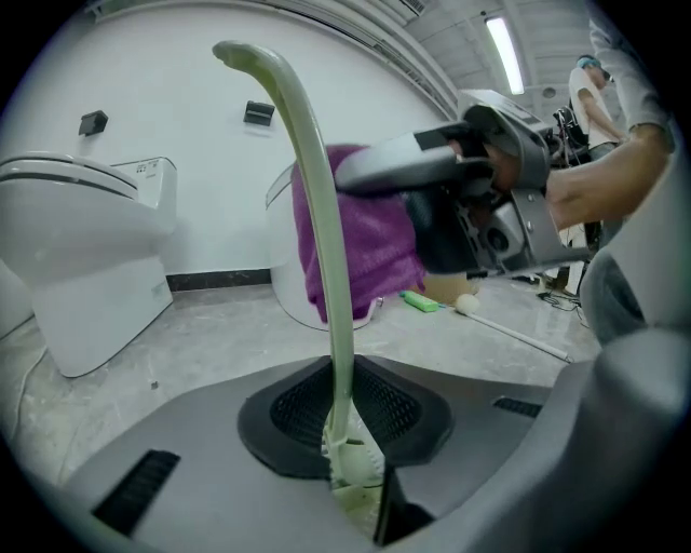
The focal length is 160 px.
Seen from the camera, the toilet brush located at (325,238) lies at a depth of 66 mm.
The camera sees the spot at (469,180) at a depth of 106 mm.
Relative to the camera, the spot at (384,285) sits at a depth of 102 mm.
Depth-wise, of the spot at (208,264) and the spot at (427,202), the nearer is the spot at (427,202).
When the spot at (305,231) and the spot at (203,200) are compared by camera distance, the farther is the spot at (203,200).
